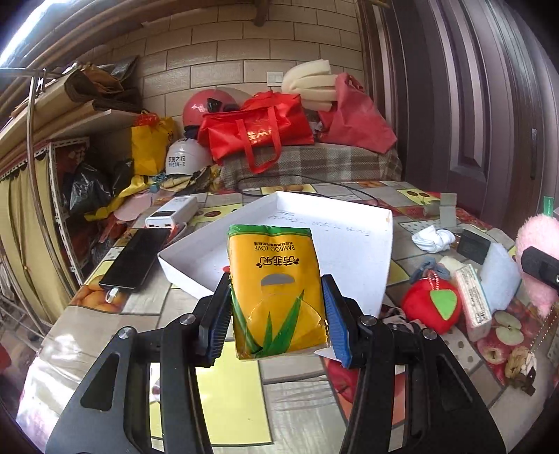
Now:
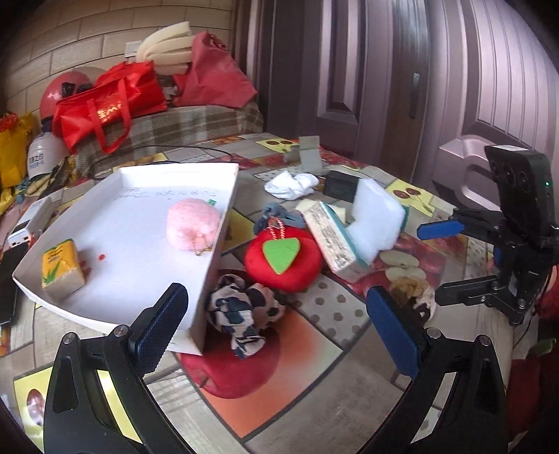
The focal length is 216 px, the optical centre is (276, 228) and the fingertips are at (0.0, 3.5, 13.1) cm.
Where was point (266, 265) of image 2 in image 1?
[434, 310]
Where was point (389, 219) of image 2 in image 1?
[509, 283]
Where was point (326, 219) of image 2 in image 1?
[473, 280]
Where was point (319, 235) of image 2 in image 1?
[466, 293]
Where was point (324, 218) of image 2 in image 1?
[471, 279]
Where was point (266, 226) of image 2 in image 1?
[424, 276]
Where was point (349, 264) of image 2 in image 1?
[485, 322]
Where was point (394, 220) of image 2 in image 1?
[512, 285]
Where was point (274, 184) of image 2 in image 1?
[420, 236]
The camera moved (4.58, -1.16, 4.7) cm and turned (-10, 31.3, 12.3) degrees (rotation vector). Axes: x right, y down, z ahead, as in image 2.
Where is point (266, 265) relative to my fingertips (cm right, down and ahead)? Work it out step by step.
Match in image 1: (434, 310)
Lens distortion: too large to triangulate
Estimated depth: about 17.1 cm
Right of the camera = (x - centre x) * depth / focal length = (266 - 276) * 17.1 / 216 = -0.8 cm
Down from the camera = (y - centre y) * depth / focal length = (265 - 228) * 17.1 / 216 = 2.9 cm
From the fingertips = (right, down, depth) - fingertips = (-0.8, 2.9, 17.1) - (0.0, 3.5, 13.1) = (-0.8, -0.6, 4.0) cm
Would closing now pinch that exact spot? no
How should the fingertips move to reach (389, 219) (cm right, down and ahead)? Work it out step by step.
Match in image 1: (509, 283)
Lens distortion: too large to triangulate
Estimated depth: about 19.6 cm
Right of the camera: about 11.4 cm
Down from the camera: about -1.0 cm
From the fingertips = (right, down, depth) - fingertips = (11.4, -1.0, 19.6) - (0.0, 3.5, 13.1) = (11.4, -4.5, 6.5) cm
Would closing now pinch that exact spot? no
